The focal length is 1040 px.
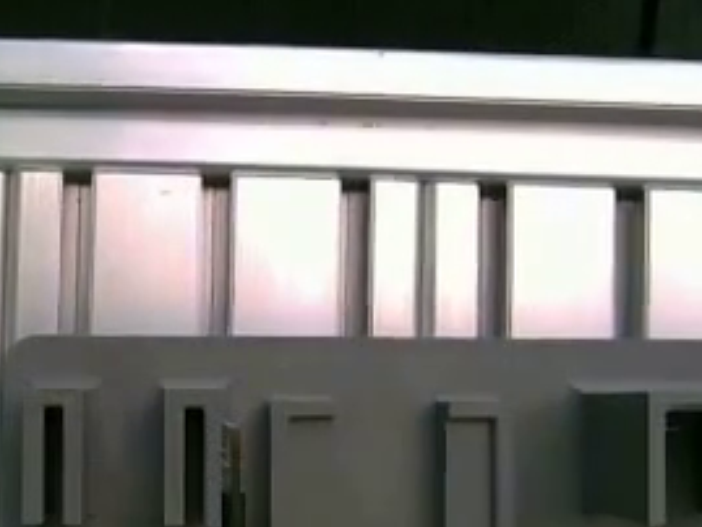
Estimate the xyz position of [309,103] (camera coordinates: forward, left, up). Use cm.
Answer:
(30.2, 1.3, 4.5)

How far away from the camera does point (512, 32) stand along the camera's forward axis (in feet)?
3.884

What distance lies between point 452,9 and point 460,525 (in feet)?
3.148

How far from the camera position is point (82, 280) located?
0.287 meters

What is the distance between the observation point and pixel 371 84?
306 millimetres

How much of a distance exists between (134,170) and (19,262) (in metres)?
0.042

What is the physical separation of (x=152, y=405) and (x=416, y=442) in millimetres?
73

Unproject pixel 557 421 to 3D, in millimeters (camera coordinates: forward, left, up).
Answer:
(299, -56, -44)

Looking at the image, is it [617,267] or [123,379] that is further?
[617,267]

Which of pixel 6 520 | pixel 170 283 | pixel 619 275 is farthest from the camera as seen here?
pixel 619 275

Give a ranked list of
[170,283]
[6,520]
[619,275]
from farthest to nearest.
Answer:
[619,275], [170,283], [6,520]

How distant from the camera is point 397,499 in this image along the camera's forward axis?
0.941 ft

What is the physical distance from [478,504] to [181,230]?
110 mm

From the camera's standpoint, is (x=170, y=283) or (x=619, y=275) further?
(x=619, y=275)

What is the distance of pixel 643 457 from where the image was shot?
0.874 feet

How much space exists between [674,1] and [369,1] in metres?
0.334

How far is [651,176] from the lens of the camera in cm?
32.0

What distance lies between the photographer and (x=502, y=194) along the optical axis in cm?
31.4

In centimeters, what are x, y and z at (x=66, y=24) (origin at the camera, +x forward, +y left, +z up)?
(109.6, 30.2, 25.6)

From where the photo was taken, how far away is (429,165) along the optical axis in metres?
0.308

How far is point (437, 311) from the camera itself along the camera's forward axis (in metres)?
0.302

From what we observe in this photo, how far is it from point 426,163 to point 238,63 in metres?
0.060
